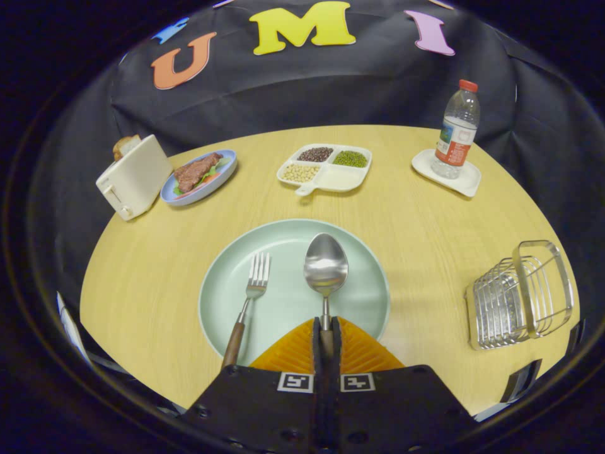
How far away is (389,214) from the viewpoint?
27.9cm

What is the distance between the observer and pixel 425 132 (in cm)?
48.2

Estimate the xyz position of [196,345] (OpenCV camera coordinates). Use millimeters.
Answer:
(-136, 158, 175)

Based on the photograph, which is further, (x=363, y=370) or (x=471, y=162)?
(x=471, y=162)

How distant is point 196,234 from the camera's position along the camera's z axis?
1.028ft

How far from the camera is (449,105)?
0.206 metres

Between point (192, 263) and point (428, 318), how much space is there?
1.044 ft

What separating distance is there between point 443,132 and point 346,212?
247 mm

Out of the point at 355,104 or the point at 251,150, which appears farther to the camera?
the point at 355,104

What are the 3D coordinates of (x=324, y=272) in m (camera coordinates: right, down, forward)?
(0.018, 0.044, 0.168)

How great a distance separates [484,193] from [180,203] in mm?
606

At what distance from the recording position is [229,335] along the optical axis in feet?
0.577

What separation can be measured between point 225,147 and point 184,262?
47.2 cm

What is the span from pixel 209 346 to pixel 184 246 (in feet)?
0.624

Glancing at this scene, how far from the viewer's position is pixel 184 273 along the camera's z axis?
257 mm

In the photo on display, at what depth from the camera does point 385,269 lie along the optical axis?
21.7 cm

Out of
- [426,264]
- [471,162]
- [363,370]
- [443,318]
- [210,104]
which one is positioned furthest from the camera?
[210,104]

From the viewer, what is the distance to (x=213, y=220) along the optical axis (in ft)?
1.091

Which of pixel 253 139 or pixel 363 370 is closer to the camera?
pixel 363 370

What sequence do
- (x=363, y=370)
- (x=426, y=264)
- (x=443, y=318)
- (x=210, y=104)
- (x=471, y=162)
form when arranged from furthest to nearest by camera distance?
(x=210, y=104) > (x=471, y=162) > (x=426, y=264) > (x=443, y=318) > (x=363, y=370)

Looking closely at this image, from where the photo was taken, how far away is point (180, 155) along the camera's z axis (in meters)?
0.636

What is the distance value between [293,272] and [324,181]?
0.191m

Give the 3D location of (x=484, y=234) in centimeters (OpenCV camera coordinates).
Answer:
(26.8, 1.1, 21.2)
